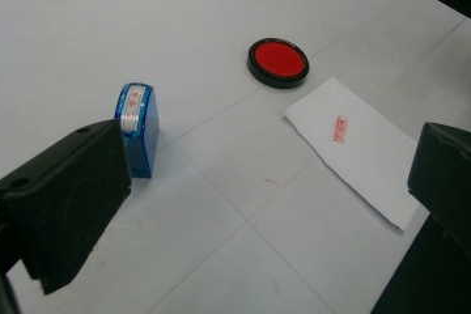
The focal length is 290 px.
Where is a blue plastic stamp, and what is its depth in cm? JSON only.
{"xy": [136, 107], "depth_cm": 18.4}
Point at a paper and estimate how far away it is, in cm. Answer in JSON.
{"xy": [366, 149], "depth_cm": 28.1}
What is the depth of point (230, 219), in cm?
21.5
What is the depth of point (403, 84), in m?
0.353
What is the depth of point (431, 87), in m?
0.363
